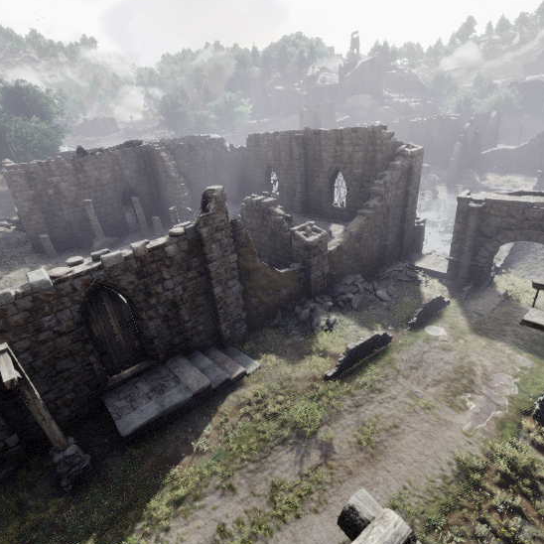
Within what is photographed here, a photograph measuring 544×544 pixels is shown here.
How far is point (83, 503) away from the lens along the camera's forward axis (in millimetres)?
8646

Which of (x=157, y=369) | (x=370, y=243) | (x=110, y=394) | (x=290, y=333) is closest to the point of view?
(x=110, y=394)

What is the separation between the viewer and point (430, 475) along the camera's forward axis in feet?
27.8

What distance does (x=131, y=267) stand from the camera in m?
10.9

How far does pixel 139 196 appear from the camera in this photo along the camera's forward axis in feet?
96.3

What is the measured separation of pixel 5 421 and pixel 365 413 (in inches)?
436

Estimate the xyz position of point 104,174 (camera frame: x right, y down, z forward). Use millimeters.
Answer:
(-13972, -8170, 27196)

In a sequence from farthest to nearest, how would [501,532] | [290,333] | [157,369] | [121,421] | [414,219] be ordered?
[414,219], [290,333], [157,369], [121,421], [501,532]

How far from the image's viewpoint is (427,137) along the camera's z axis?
183 ft

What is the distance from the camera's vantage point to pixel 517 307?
1689 cm

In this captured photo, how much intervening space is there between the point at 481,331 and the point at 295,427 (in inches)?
407

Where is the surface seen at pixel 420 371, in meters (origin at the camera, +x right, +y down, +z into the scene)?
(5.76, 3.87, 12.06)

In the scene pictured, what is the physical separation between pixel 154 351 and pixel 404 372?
9731mm

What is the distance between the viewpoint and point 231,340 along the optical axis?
1436cm

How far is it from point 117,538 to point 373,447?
278 inches

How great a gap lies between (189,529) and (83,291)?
24.0ft

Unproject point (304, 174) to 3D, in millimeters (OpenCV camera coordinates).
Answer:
(2834, -8439, 27617)

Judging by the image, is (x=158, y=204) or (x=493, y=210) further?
(x=158, y=204)

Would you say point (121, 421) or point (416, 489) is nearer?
point (416, 489)

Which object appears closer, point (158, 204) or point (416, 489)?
point (416, 489)

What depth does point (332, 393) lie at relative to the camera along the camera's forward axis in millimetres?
11334

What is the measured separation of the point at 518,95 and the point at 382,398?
3700 inches

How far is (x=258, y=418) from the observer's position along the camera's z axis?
10710mm
